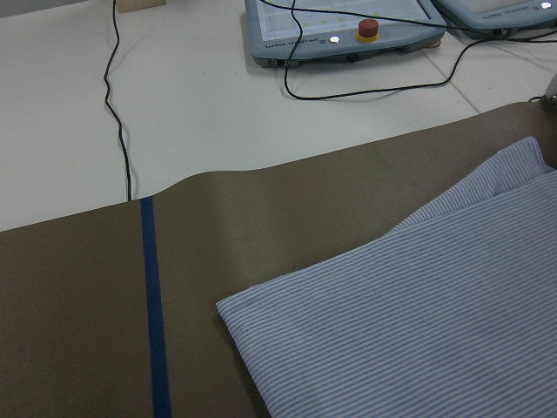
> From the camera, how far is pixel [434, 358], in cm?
Around 23 cm
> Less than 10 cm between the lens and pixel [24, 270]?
Nope
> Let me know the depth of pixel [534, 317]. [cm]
Around 25 cm
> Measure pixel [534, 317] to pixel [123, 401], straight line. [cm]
Around 25 cm
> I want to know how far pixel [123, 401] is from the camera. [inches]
Around 9 in
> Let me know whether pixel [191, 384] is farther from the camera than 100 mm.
Yep
